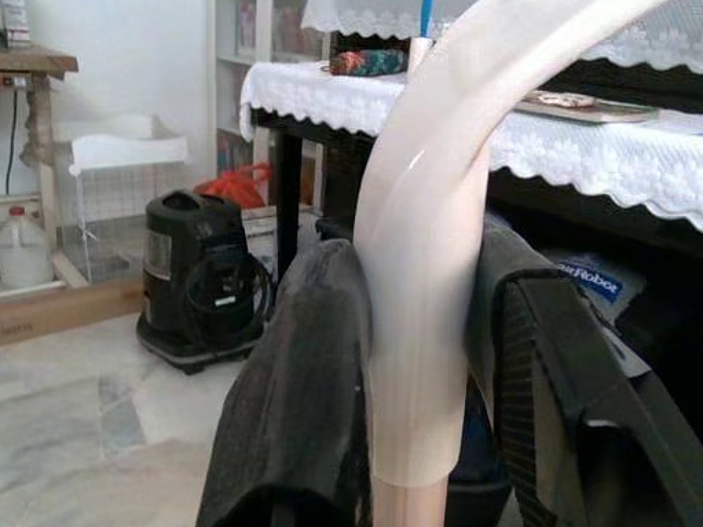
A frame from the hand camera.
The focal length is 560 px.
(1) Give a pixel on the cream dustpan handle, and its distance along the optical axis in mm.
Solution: (436, 267), 83 millimeters
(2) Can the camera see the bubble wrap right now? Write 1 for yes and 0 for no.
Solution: 0
